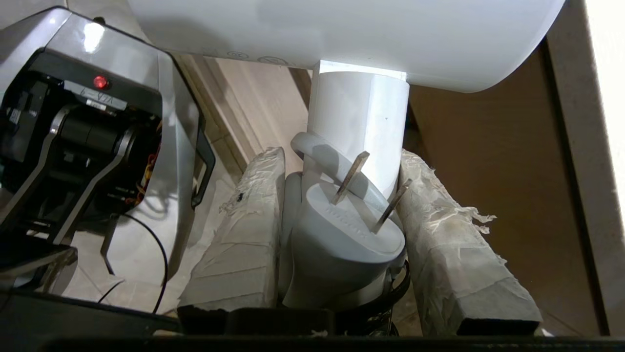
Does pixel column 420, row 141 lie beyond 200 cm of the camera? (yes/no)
No
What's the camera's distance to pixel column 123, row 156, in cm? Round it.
Approx. 76 cm
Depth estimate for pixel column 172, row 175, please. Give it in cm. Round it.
Approx. 76 cm
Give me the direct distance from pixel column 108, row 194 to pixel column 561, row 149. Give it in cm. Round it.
Approx. 94 cm
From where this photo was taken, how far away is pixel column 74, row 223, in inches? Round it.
Approx. 28 in
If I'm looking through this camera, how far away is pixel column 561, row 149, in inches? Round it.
Approx. 14 in
